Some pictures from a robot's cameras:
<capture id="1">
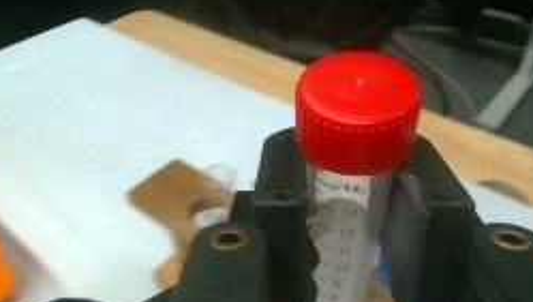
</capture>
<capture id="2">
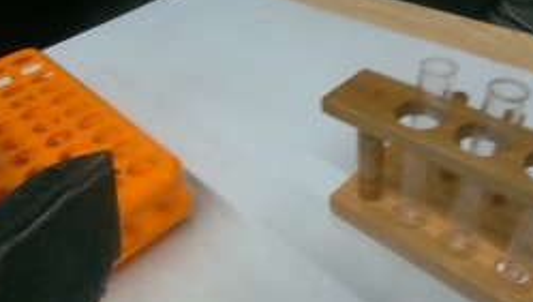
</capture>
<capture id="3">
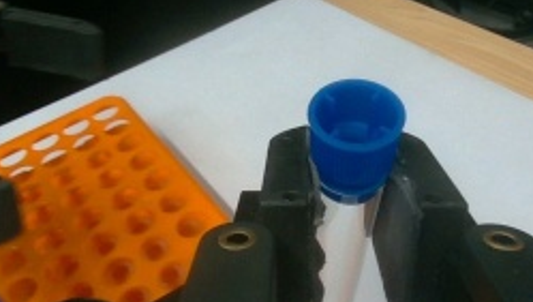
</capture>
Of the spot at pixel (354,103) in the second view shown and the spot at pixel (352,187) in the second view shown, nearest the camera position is the spot at pixel (354,103) in the second view shown.
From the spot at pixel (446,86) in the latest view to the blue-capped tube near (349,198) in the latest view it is thirty-five centimetres.
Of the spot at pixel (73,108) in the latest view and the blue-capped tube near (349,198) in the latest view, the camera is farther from the spot at pixel (73,108) in the latest view.
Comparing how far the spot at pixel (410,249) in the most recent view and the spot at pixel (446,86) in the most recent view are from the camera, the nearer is the spot at pixel (410,249) in the most recent view.
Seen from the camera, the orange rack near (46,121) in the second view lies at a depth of thirty-two centimetres.
